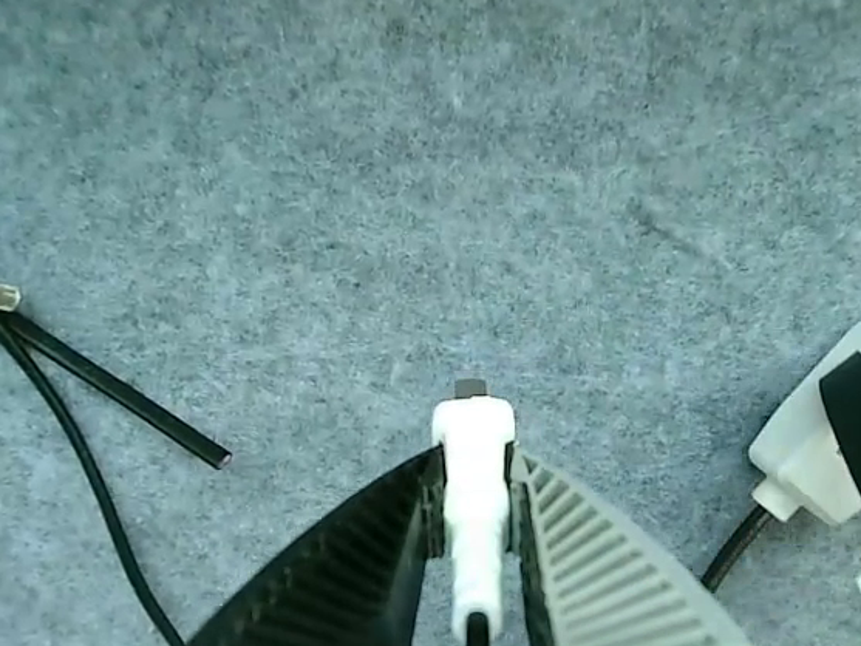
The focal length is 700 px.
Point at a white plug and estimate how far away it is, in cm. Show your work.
Location: (475, 425)
Edges: (444, 517), (507, 517)
Apparent size = 507 − 444 = 63 px
Real size ≈ 1.1 cm
Distance = focal length × real size / apparent size = 700 × 1.1 / 63 = 12.2 cm
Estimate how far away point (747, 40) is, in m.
0.17
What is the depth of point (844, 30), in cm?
16.6
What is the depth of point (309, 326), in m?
0.18
